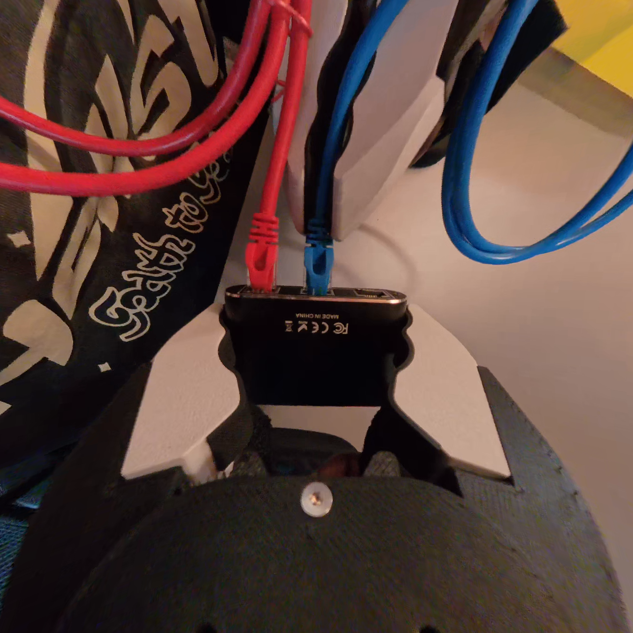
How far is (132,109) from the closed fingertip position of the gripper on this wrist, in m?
0.151

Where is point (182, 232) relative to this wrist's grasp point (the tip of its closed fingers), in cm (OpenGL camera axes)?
(-9.7, 5.3, -4.9)

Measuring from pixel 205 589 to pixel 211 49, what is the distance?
26.1 centimetres

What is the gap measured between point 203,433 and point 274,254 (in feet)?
0.221

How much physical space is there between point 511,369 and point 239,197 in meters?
0.289

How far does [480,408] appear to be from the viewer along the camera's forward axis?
72 mm

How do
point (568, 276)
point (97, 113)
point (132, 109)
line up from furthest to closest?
point (568, 276) > point (132, 109) > point (97, 113)

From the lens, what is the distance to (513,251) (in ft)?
0.401

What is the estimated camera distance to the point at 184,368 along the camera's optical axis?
0.083m

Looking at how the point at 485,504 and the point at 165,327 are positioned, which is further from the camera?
the point at 165,327

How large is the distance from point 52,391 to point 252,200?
18.3cm

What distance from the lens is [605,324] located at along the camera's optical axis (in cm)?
28.1

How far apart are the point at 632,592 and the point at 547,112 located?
0.508m

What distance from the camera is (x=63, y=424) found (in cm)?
19.2

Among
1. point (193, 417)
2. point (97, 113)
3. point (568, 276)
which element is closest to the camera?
point (193, 417)

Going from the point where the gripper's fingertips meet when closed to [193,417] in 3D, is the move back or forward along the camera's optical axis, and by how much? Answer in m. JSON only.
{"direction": "back", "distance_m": 0.076}

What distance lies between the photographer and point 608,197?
0.362 ft

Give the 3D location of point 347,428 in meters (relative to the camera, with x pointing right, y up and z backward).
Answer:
(0.025, -0.088, -0.208)

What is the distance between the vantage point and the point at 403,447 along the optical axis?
2.74 inches

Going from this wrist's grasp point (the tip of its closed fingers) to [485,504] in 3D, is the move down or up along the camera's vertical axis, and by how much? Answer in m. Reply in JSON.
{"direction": "down", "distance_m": 0.046}

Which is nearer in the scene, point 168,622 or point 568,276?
point 168,622

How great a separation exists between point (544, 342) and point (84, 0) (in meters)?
0.385

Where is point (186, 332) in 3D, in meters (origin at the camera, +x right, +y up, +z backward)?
(-0.049, -0.006, -0.099)

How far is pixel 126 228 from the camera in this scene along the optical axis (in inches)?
6.69

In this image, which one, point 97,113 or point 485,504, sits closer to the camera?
point 485,504

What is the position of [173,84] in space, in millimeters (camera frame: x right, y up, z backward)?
(-90, 145, -166)

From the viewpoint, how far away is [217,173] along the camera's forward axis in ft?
0.679
